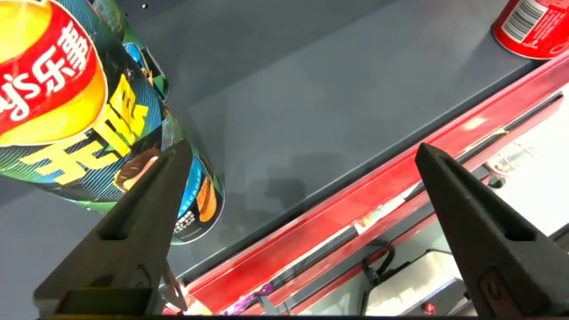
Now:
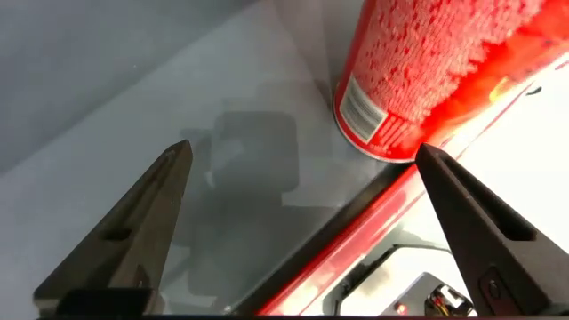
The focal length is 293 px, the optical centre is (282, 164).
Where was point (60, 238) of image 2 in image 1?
[337, 80]
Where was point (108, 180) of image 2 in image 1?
[362, 56]
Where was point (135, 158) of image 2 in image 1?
[377, 47]
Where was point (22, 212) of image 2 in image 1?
[312, 67]
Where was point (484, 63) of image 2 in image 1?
out of view
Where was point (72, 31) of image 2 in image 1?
out of view
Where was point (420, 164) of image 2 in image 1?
on the gripper
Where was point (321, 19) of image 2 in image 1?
out of view
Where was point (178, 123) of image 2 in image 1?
[402, 33]
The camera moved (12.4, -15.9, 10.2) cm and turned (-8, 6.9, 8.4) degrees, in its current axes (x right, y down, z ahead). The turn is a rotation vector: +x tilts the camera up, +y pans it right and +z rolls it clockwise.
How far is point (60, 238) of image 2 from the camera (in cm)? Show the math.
Same point in image 1: (337, 80)
Lens distortion: small
Corrected for the turn = (337, 80) rotated by (8, -6.9, -8.4) degrees = (287, 30)
Disparity in x = 287 - 60 = 227 px
Pixels from centre = 287 - 282 = 5 px
Depth = (focal length × move right - pixels from centre × move ahead) / disparity = (293 × 12.4 - 5 × 10.2) / 227 = (3633.2 - 51) / 227 = 3582.2 / 227 = 15.8 cm
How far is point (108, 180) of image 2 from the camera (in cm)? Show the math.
Same point in image 1: (362, 56)
Lens distortion: small
Corrected for the turn = (362, 56) rotated by (8, -6.9, -8.4) degrees = (309, 1)
Disparity in x = 309 - 108 = 201 px
Pixels from centre = 309 - 282 = 27 px
Depth = (focal length × move right - pixels from centre × move ahead) / disparity = (293 × 12.4 - 27 × 10.2) / 201 = (3633.2 - 275.4) / 201 = 3357.8 / 201 = 16.7 cm
